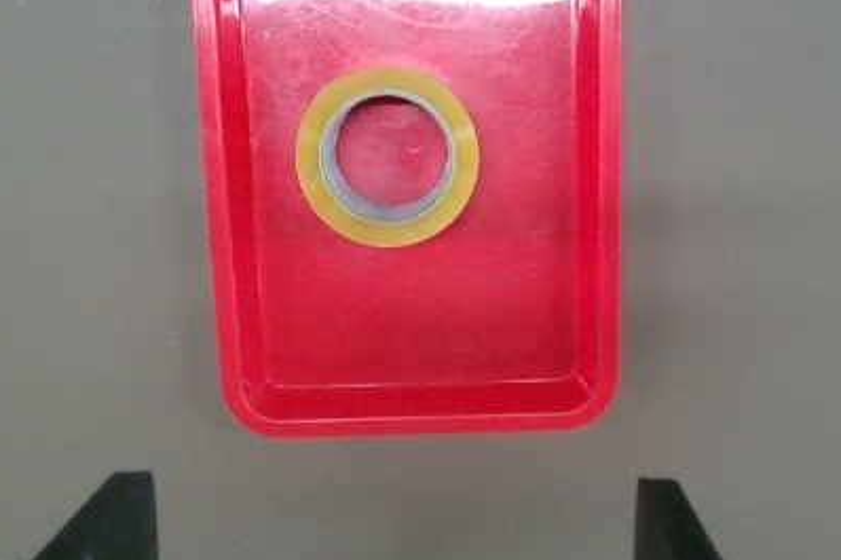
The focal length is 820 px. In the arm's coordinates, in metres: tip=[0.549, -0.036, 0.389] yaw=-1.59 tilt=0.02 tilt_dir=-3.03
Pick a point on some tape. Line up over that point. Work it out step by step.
Tape: at (391, 227)
Spot straight below the gripper: (433, 224)
Error right in the image ≈ -0.025 m
Error up in the image ≈ -0.001 m
Image right, in the arm's axes = (cos(yaw), sin(yaw)) = (cos(-1.59), sin(-1.59)) = (-0.019, -1.000)
Image up, in the arm's axes = (-sin(yaw), cos(yaw)) = (1.000, -0.019)
Move = error right × image right + error up × image up = -0.025 × (-0.019, -1.000) + (-0.001) × (1.000, -0.019) = (-0.001, 0.025) m
Goal = tip + move = (0.549, -0.036) + (-0.001, 0.025) = (0.548, -0.011) m
Length of the move = √((-0.001)² + 0.025²) = 0.025 m
Already lined up (within 0.02 m)? 0.025 ≥ 0.02, so no
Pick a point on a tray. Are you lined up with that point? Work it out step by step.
Tray: at (408, 326)
Spot straight below the gripper: (433, 224)
Error right in the image ≈ -0.019 m
Error up in the image ≈ -0.080 m
Image right, in the arm's axes = (cos(yaw), sin(yaw)) = (cos(-1.59), sin(-1.59)) = (-0.019, -1.000)
Image up, in the arm's axes = (-sin(yaw), cos(yaw)) = (1.000, -0.019)
Move = error right × image right + error up × image up = -0.019 × (-0.019, -1.000) + (-0.080) × (1.000, -0.019) = (-0.080, 0.021) m
Goal = tip + move = (0.549, -0.036) + (-0.080, 0.021) = (0.469, -0.015) m
Length of the move = √((-0.080)² + 0.021²) = 0.083 m
Lined up (within 0.02 m)? 0.083 ≥ 0.02, so no
